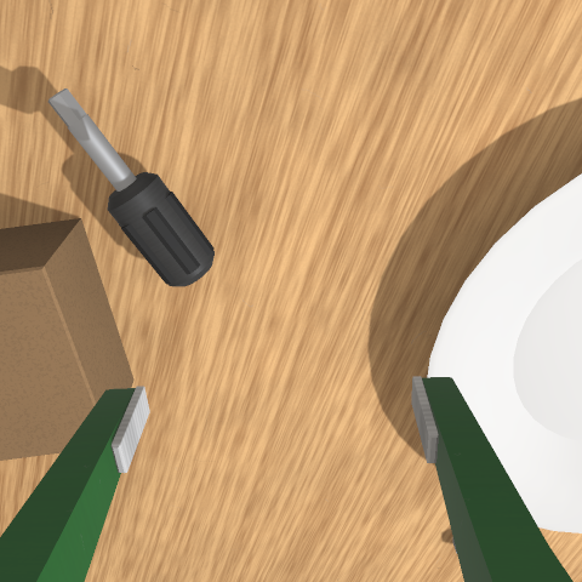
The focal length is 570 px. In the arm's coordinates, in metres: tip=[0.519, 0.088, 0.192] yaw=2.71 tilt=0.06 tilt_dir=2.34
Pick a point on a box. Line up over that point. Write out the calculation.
Box: at (11, 335)
Where the gripper would land: (273, 224)
Gap right in the picture ≈ -0.090 m
Gap up in the picture ≈ -0.016 m
Picture right, in the arm's axes = (cos(yaw), sin(yaw)) = (cos(2.71), sin(2.71)) = (-0.908, 0.418)
Picture up, in the arm's axes = (-sin(yaw), cos(yaw)) = (-0.418, -0.908)
Move = gap right × picture right + gap up × picture up = -0.090 × (-0.908, 0.418) + (-0.016) × (-0.418, -0.908) = (0.088, -0.023) m
New position = tip + move = (0.519, 0.088) + (0.088, -0.023) = (0.607, 0.065) m
Length of the move = √(0.088² + (-0.023)²) = 0.091 m
Lined up already (within 0.02 m)? 0.091 ≥ 0.02, so no
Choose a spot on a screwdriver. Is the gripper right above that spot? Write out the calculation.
Screwdriver: at (142, 205)
Where the gripper would land: (273, 224)
Gap right in the picture ≈ -0.044 m
Gap up in the picture ≈ 0.018 m
Picture right, in the arm's axes = (cos(yaw), sin(yaw)) = (cos(2.71), sin(2.71)) = (-0.908, 0.418)
Picture up, in the arm's axes = (-sin(yaw), cos(yaw)) = (-0.418, -0.908)
Move = gap right × picture right + gap up × picture up = -0.044 × (-0.908, 0.418) + 0.018 × (-0.418, -0.908) = (0.032, -0.035) m
New position = tip + move = (0.519, 0.088) + (0.032, -0.035) = (0.551, 0.053) m
Length of the move = √(0.032² + (-0.035)²) = 0.047 m
Lined up (within 0.02 m)? 0.047 ≥ 0.02, so no
